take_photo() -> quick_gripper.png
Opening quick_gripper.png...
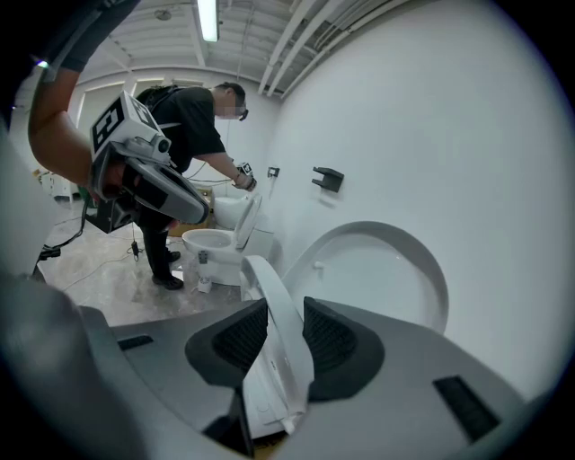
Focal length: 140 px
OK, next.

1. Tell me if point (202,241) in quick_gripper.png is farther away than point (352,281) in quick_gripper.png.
yes
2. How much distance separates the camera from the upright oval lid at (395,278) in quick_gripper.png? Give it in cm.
around 19.8 centimetres
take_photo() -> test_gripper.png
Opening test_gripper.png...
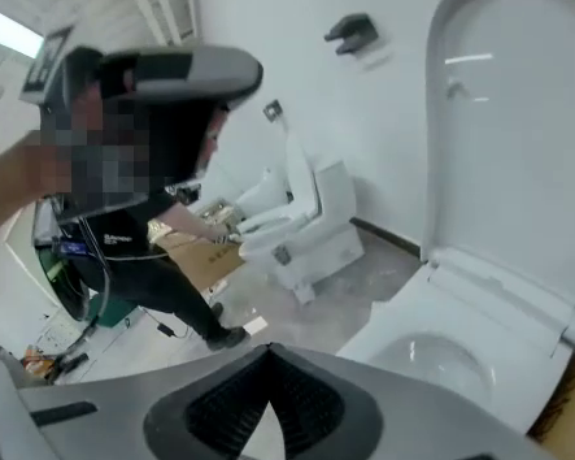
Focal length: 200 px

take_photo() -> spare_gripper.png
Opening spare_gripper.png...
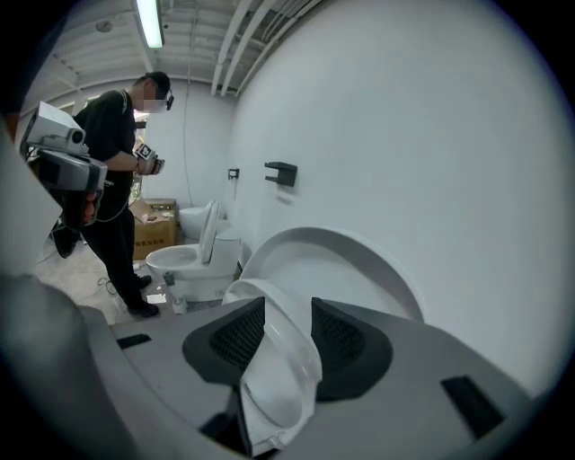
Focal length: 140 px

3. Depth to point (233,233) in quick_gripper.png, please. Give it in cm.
around 119.8 centimetres
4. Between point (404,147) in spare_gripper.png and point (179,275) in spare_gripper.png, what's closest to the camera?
point (404,147) in spare_gripper.png
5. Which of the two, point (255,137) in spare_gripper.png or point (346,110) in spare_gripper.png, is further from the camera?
point (255,137) in spare_gripper.png
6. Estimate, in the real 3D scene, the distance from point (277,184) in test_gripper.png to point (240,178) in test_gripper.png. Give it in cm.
around 69.1 centimetres
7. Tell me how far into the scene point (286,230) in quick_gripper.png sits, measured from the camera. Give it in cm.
around 116.0 centimetres
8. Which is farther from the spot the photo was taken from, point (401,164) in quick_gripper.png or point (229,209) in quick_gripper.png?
point (229,209) in quick_gripper.png
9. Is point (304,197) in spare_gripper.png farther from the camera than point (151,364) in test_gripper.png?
no
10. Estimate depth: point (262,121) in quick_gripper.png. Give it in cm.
around 200.7 centimetres
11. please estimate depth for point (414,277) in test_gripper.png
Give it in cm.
around 40.9 centimetres
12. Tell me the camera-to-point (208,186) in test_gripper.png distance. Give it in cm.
around 242.3 centimetres
